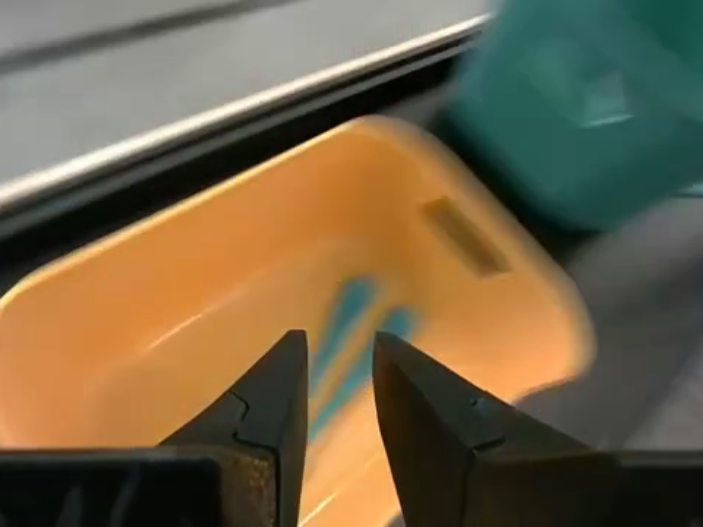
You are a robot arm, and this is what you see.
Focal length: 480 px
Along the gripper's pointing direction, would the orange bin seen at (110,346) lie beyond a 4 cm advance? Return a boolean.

true

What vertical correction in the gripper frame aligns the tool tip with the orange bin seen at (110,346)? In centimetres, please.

Move the gripper 5.0 cm down.

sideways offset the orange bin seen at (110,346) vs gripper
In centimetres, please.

My estimate is 9.4 cm left.

